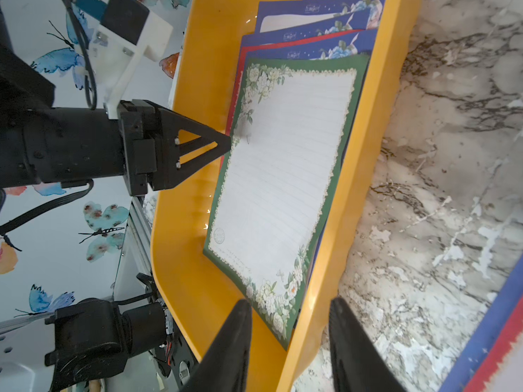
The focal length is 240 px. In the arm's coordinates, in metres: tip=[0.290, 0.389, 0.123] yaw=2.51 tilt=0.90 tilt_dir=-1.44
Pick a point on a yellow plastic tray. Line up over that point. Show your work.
Yellow plastic tray: pixel (198, 291)
Going straight down, the gripper lands at: (385, 267)
Error right in the picture: about -0.205 m
Error up in the picture: about -0.048 m
Picture right, in the arm's axes = (cos(yaw), sin(yaw)) = (cos(2.51), sin(2.51)) = (-0.807, 0.590)
Picture up, in the arm's axes = (-sin(yaw), cos(yaw)) = (-0.590, -0.807)
Move = error right * picture right + error up * picture up = -0.205 * (-0.807, 0.590) + (-0.048) * (-0.590, -0.807) = (0.194, -0.082) m
Target = tip + move = (0.290, 0.389) + (0.194, -0.082) = (0.484, 0.307) m
Distance to move = sqrt(0.194^2 + (-0.082)^2) = 0.211 m
Lined up before the move (within 0.02 m)? 0.211 >= 0.02, so no
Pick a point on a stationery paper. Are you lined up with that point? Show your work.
Stationery paper: pixel (297, 102)
Going straight down, the gripper lands at: (385, 267)
Error right in the picture: about -0.073 m
Error up in the picture: about 0.141 m
Picture right, in the arm's axes = (cos(yaw), sin(yaw)) = (cos(2.51), sin(2.51)) = (-0.807, 0.590)
Picture up, in the arm's axes = (-sin(yaw), cos(yaw)) = (-0.590, -0.807)
Move = error right * picture right + error up * picture up = -0.073 * (-0.807, 0.590) + 0.141 * (-0.590, -0.807) = (-0.024, -0.157) m
Target = tip + move = (0.290, 0.389) + (-0.024, -0.157) = (0.266, 0.232) m
Distance to move = sqrt((-0.024)^2 + (-0.157)^2) = 0.159 m
Lined up (within 0.02 m)? 0.159 >= 0.02, so no
